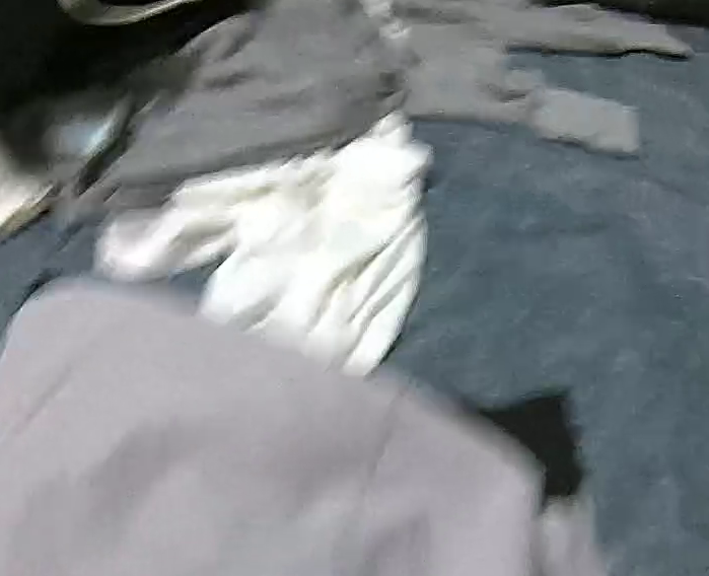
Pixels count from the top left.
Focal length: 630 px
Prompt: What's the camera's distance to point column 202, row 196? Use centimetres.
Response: I'd say 35.0 cm.

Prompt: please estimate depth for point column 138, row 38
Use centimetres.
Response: It's 40.5 cm away.

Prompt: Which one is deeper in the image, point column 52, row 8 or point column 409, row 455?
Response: It would be point column 52, row 8.

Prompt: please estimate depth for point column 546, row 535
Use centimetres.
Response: I'd say 16.9 cm.

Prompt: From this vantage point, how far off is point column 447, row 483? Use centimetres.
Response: Maybe 17.1 cm.

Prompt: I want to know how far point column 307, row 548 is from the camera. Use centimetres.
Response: 15.5 cm.

